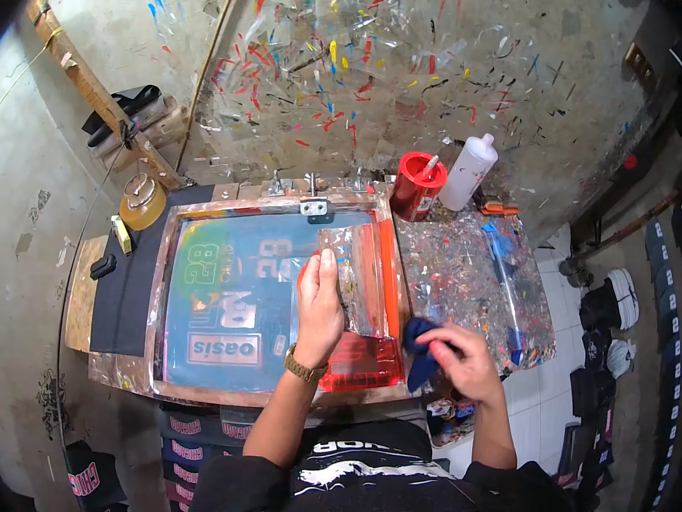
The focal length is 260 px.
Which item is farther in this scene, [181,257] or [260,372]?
[181,257]

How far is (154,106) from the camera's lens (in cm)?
41.6

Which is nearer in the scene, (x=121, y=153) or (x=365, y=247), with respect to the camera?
(x=365, y=247)

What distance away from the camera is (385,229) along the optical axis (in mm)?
279

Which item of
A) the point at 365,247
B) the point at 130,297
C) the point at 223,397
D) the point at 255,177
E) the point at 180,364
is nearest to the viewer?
the point at 365,247

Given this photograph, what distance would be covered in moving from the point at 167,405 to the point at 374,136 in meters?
1.379

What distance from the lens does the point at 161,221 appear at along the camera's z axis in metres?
0.617

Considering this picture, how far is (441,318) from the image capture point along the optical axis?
20.94 inches

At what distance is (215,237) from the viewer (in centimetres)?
58.7

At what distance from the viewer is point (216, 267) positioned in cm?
55.2

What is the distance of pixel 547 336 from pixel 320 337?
2.047 ft

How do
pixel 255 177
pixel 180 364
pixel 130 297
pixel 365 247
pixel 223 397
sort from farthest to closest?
pixel 255 177, pixel 130 297, pixel 180 364, pixel 223 397, pixel 365 247

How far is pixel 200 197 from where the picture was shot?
0.648 metres

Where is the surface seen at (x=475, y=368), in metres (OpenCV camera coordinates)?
(0.166, 0.138, 0.273)

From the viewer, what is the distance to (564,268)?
1320 mm

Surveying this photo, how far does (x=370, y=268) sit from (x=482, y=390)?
8.57 inches

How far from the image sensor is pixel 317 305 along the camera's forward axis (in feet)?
0.933

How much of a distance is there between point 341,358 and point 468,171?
0.498 metres

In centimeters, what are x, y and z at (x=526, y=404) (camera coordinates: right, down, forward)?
(99.5, 78.8, 97.4)

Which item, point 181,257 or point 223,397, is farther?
point 181,257

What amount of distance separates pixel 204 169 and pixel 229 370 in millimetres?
544

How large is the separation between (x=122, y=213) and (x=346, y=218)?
2.196ft

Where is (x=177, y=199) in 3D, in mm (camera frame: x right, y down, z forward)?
(-472, -165, 643)
